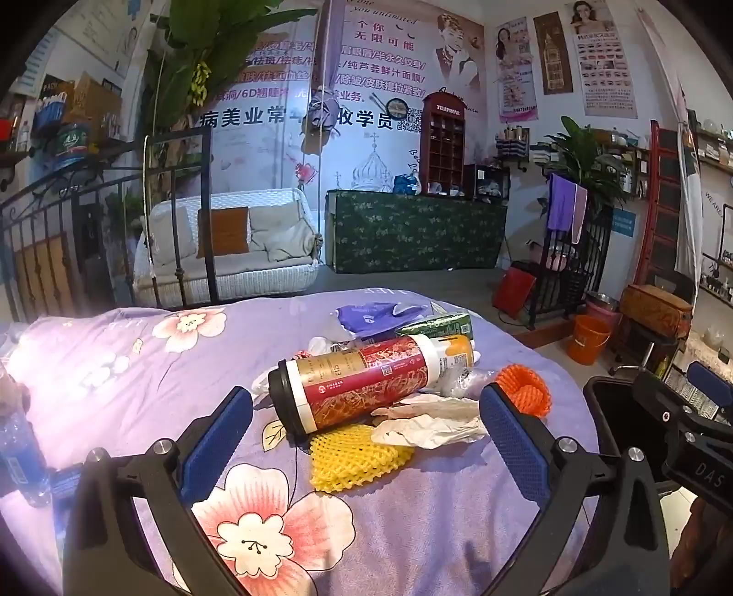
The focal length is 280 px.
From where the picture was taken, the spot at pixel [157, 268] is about fifty-two inches away.
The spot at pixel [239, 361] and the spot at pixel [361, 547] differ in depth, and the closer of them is the spot at pixel [361, 547].
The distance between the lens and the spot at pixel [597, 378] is sixteen inches.
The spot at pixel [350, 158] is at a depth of ninety-six inches.
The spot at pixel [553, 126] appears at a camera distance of seventy-three inches.
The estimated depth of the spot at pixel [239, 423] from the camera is four inches.
